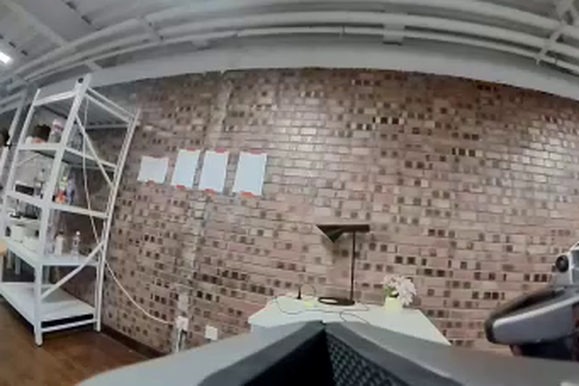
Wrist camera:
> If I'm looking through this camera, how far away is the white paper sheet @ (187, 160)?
About 182.4 cm
